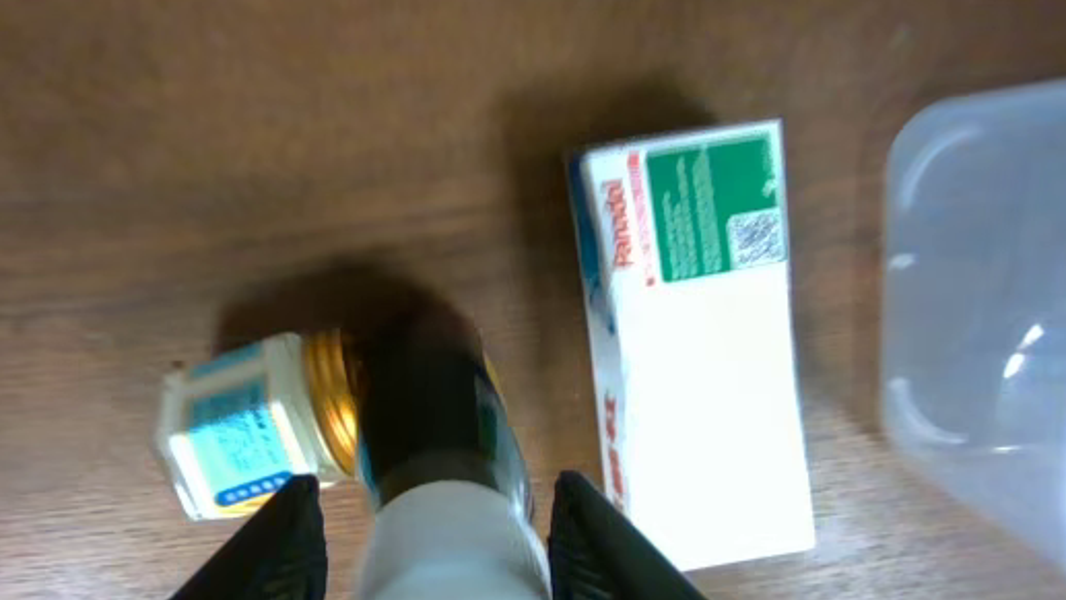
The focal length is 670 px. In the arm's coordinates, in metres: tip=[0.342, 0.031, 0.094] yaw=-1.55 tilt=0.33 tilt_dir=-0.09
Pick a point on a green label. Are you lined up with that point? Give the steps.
Green label: at (714, 180)
Going straight down, the gripper lands at: (436, 508)
Gap right in the picture ≈ 0.072 m
Gap up in the picture ≈ 0.048 m
Picture right, in the arm's axes = (cos(yaw), sin(yaw)) = (cos(-1.55), sin(-1.55)) = (0.021, -1.000)
Picture up, in the arm's axes = (-sin(yaw), cos(yaw)) = (1.000, 0.021)
Move = gap right × picture right + gap up × picture up = 0.072 × (0.021, -1.000) + 0.048 × (1.000, 0.021) = (0.050, -0.071) m
Goal = tip + move = (0.342, 0.031) + (0.050, -0.071) = (0.392, -0.040) m
Distance to move = √(0.050² + (-0.071)²) = 0.087 m
Lined up (within 0.02 m)? 0.087 ≥ 0.02, so no
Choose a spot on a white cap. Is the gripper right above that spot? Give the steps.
White cap: at (452, 578)
Going straight down, the gripper lands at: (436, 508)
Gap right in the picture ≈ 0.002 m
Gap up in the picture ≈ -0.005 m
Picture right, in the arm's axes = (cos(yaw), sin(yaw)) = (cos(-1.55), sin(-1.55)) = (0.021, -1.000)
Picture up, in the arm's axes = (-sin(yaw), cos(yaw)) = (1.000, 0.021)
Move = gap right × picture right + gap up × picture up = 0.002 × (0.021, -1.000) + (-0.005) × (1.000, 0.021) = (-0.005, -0.002) m
Goal = tip + move = (0.342, 0.031) + (-0.005, -0.002) = (0.337, 0.029) m
Distance to move = √((-0.005)² + (-0.002)²) = 0.005 m
Lined up (within 0.02 m)? 0.005 < 0.02, so yes
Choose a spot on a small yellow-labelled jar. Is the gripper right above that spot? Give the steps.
Small yellow-labelled jar: at (260, 423)
Going straight down, the gripper lands at: (436, 508)
Gap right in the picture ≈ -0.040 m
Gap up in the picture ≈ -0.011 m (measured parallel to the ground, though from here the point appears above the landing spot)
Picture right, in the arm's axes = (cos(yaw), sin(yaw)) = (cos(-1.55), sin(-1.55)) = (0.021, -1.000)
Picture up, in the arm's axes = (-sin(yaw), cos(yaw)) = (1.000, 0.021)
Move = gap right × picture right + gap up × picture up = -0.040 × (0.021, -1.000) + (-0.011) × (1.000, 0.021) = (-0.012, 0.040) m
Goal = tip + move = (0.342, 0.031) + (-0.012, 0.040) = (0.330, 0.071) m
Distance to move = √((-0.012)² + 0.040²) = 0.042 m
Lined up (within 0.02 m)? 0.042 ≥ 0.02, so no
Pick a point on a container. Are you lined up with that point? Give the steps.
Container: at (992, 174)
Going straight down, the gripper lands at: (436, 508)
Gap right in the picture ≈ 0.173 m
Gap up in the picture ≈ 0.051 m
Picture right, in the arm's axes = (cos(yaw), sin(yaw)) = (cos(-1.55), sin(-1.55)) = (0.021, -1.000)
Picture up, in the arm's axes = (-sin(yaw), cos(yaw)) = (1.000, 0.021)
Move = gap right × picture right + gap up × picture up = 0.173 × (0.021, -1.000) + 0.051 × (1.000, 0.021) = (0.055, -0.172) m
Goal = tip + move = (0.342, 0.031) + (0.055, -0.172) = (0.397, -0.141) m
Distance to move = √(0.055² + (-0.172)²) = 0.181 m
Lined up (within 0.02 m)? 0.181 ≥ 0.02, so no
